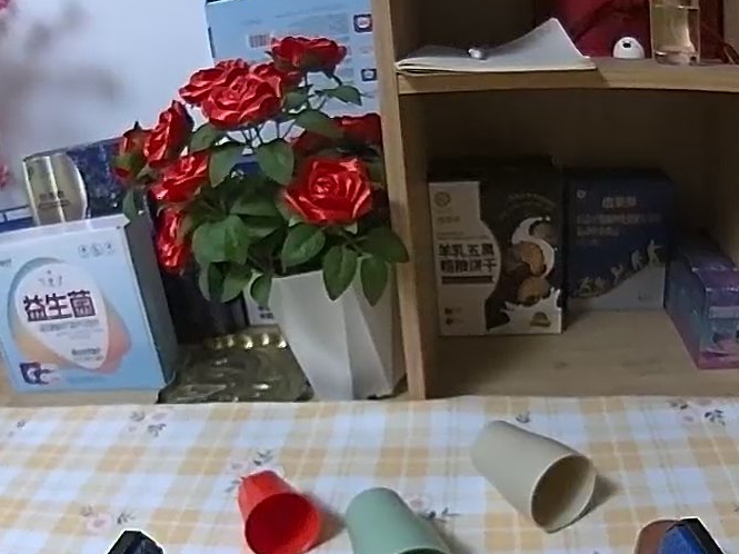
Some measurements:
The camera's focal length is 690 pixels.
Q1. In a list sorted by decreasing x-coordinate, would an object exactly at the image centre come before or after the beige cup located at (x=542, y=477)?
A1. after

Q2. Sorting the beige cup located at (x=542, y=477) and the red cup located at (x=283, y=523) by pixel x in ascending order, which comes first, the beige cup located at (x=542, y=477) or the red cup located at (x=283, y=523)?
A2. the red cup

